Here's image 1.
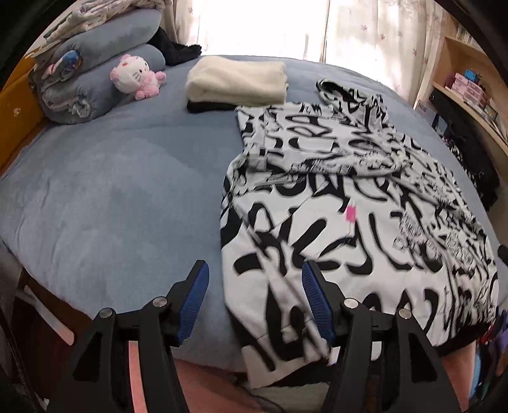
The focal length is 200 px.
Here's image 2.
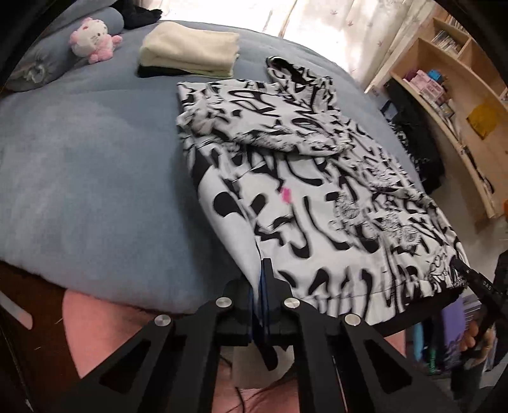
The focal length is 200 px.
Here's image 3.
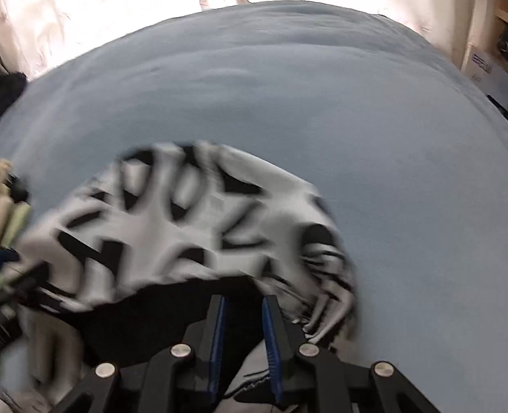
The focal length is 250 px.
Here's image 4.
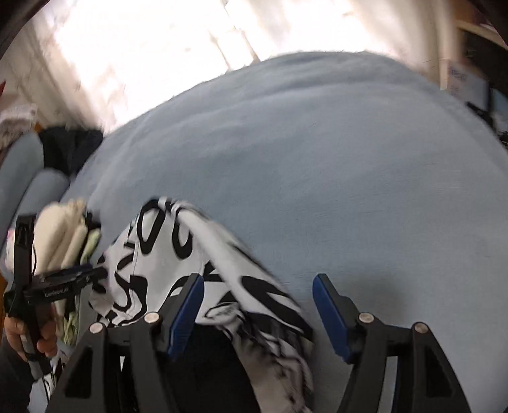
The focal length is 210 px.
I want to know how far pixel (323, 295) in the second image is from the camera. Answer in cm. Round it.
Roughly 23 centimetres
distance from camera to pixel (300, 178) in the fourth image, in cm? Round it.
Roughly 23 centimetres
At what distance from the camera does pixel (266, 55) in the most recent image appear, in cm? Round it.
Roughly 67 centimetres
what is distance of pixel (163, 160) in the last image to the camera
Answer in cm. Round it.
Roughly 37 centimetres
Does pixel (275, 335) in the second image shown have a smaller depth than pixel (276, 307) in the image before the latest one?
Yes
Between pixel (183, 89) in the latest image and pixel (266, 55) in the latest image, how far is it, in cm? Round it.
Roughly 39 centimetres
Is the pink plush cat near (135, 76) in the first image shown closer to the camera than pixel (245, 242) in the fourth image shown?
No
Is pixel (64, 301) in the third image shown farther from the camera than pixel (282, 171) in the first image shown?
No
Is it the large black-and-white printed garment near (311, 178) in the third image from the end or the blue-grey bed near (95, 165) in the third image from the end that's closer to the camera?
The blue-grey bed
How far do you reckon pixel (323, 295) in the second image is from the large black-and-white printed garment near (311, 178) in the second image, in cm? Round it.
Roughly 20 centimetres
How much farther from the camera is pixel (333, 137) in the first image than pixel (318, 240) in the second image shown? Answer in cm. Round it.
10 centimetres
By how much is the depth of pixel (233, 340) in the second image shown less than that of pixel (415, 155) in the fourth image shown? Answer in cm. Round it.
13 centimetres
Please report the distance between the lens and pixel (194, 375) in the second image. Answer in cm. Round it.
Roughly 4 centimetres
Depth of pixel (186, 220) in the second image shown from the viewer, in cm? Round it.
Roughly 23 centimetres
